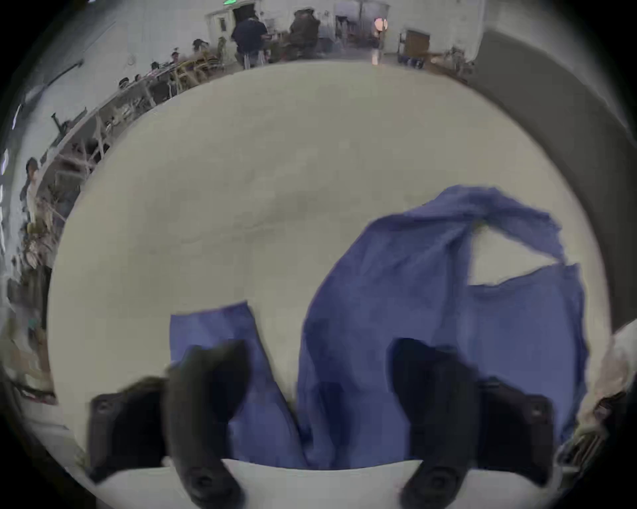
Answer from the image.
Tell me if pixel x=453, y=114 is nearer to the camera than 20 cm. (yes/no) no
How far back from the lens is pixel x=437, y=141? Round it. The distance from the camera to pixel x=437, y=141 is 23 cm.
Pixel x=227, y=165 is how far from pixel x=242, y=138? Round it. Pixel x=242, y=138 and pixel x=227, y=165 sit about 6 cm from each other.
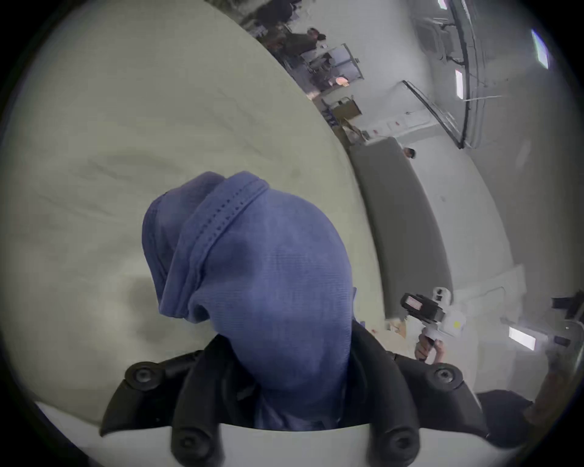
Tell me if pixel x=344, y=195 is nearer to the camera than 130 cm. (yes/no) yes
How far back from the lens is pixel x=404, y=143? Round it. The distance from the camera to pixel x=404, y=143 is 617 cm.
Pixel x=404, y=143 is how far from pixel x=349, y=162? Round it. Pixel x=349, y=162 and pixel x=404, y=143 sit about 751 cm from each other.
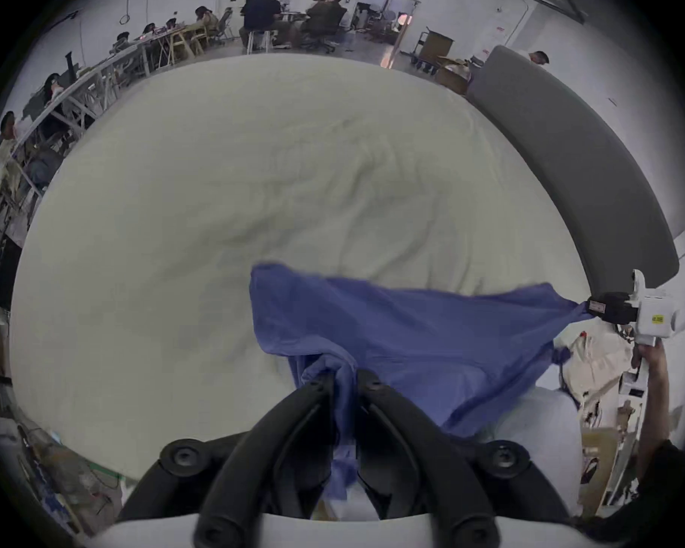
Tell me if pixel x=505, y=226 is nearer to the camera than 25 cm. (yes/no) no
How far back from the lens is pixel x=450, y=136? Round it. The distance from the camera to pixel x=450, y=136 is 52 cm.
Pixel x=505, y=226 is how far from pixel x=368, y=106? Round it. Pixel x=368, y=106 and pixel x=505, y=226 sit about 48 cm from each other.
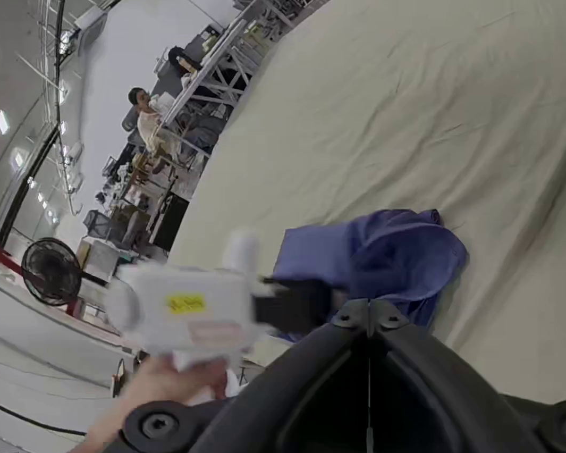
Tell me if pixel x=518, y=38 is nearer to the camera than 14 cm. (yes/no) no
How far back from the lens is pixel x=231, y=48? Round it. The distance from the camera to pixel x=231, y=48 is 146 cm.
Pixel x=471, y=78 is how far from pixel x=518, y=38? Round it. Pixel x=518, y=38 and pixel x=471, y=78 sit about 10 cm from each other.
